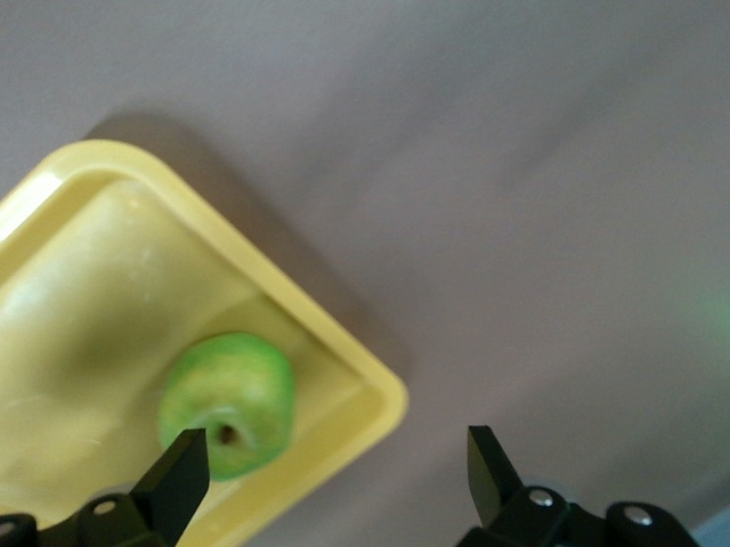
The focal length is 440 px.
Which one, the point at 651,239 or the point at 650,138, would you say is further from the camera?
the point at 651,239

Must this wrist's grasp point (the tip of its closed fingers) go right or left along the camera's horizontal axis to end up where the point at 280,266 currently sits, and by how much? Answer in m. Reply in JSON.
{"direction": "left", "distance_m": 0.044}

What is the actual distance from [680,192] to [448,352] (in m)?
0.208

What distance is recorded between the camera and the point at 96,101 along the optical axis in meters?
0.217

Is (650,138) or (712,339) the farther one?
(712,339)

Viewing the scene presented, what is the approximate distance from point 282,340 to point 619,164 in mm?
259

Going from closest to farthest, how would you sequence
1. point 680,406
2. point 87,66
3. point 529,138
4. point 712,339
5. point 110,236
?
point 87,66
point 110,236
point 529,138
point 712,339
point 680,406

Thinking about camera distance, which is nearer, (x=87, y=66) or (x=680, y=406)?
(x=87, y=66)

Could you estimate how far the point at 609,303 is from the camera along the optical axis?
0.358m

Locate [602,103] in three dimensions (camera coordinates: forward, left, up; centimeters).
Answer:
(27.6, -14.9, 10.9)

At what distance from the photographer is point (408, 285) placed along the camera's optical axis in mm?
307

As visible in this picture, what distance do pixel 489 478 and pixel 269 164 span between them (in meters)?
0.196

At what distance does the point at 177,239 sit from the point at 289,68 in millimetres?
113

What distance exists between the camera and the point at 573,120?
0.277 m

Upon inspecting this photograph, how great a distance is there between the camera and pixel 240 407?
23.8 cm

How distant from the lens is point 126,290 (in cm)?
25.8

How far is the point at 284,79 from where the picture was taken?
0.231 meters

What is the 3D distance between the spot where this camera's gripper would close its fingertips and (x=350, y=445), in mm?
173

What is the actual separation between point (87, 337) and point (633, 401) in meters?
0.465

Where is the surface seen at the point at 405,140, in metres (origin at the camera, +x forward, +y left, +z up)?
(0.260, -0.022, 0.079)

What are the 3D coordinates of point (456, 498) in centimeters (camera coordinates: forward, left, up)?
(43.2, -8.8, -22.0)

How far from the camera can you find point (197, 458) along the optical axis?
0.141 metres

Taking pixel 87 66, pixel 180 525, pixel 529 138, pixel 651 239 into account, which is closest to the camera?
pixel 180 525

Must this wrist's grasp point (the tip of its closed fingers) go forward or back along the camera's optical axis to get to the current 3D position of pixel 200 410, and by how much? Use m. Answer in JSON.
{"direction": "forward", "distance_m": 0.070}

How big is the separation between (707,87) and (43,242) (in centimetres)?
41.3

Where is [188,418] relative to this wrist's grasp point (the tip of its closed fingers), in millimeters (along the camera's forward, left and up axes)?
(70, 84, -17)

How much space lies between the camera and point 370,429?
321mm
